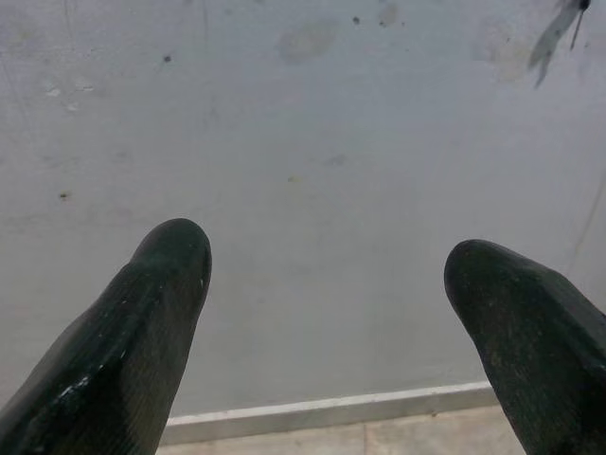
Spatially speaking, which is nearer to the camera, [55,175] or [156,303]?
[156,303]

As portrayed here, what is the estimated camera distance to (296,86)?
0.498 meters

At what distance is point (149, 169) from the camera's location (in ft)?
1.751

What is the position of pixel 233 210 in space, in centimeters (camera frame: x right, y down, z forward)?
(-11.2, -2.7, 58.3)

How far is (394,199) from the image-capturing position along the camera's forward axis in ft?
1.993

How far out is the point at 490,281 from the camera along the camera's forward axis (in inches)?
3.33

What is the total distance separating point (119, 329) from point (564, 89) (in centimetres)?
66.9

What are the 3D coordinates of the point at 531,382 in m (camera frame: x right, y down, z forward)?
(0.041, 0.028, 0.070)

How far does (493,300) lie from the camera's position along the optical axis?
0.269 ft

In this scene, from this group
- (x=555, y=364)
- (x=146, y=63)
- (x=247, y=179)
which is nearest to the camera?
(x=555, y=364)

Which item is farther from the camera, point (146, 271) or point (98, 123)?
point (98, 123)

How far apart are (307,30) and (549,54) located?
0.337 meters

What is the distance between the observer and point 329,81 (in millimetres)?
500

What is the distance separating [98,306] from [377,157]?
533 mm

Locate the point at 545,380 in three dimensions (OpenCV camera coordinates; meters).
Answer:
(0.041, 0.026, 0.066)

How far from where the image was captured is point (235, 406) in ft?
2.772

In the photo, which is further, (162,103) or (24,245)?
(24,245)

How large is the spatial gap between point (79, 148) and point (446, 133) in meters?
0.510

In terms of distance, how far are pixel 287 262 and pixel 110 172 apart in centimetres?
29.9

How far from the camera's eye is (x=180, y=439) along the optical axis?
86.5 cm

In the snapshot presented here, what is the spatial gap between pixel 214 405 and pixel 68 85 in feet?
2.220

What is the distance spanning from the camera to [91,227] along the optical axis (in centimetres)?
57.1

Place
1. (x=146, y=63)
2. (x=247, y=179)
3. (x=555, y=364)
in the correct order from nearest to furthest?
(x=555, y=364) < (x=146, y=63) < (x=247, y=179)
